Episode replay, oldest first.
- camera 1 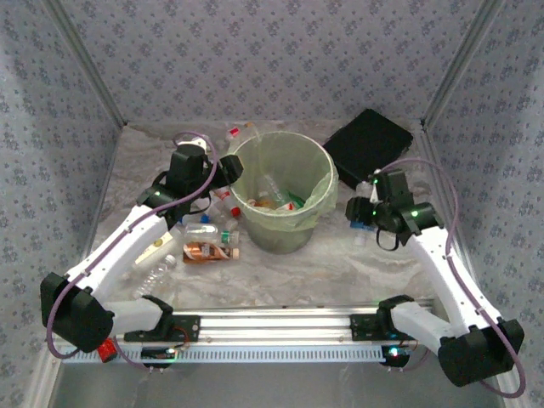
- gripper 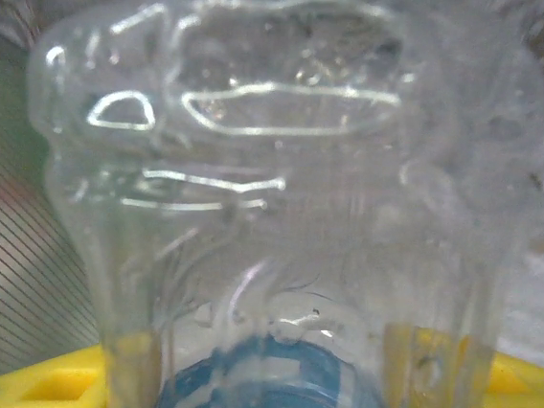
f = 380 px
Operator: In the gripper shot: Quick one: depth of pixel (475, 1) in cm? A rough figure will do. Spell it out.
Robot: Twenty-six centimetres
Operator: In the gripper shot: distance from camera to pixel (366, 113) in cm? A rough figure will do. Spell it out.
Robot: Thirty centimetres
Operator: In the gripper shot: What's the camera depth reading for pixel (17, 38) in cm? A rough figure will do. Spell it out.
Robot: Thirty-five centimetres
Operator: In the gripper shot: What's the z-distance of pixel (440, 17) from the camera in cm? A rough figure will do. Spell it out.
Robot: Thirty centimetres
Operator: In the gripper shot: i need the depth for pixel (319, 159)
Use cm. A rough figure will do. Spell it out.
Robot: Thirty centimetres
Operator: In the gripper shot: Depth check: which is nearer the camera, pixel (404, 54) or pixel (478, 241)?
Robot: Pixel (478, 241)
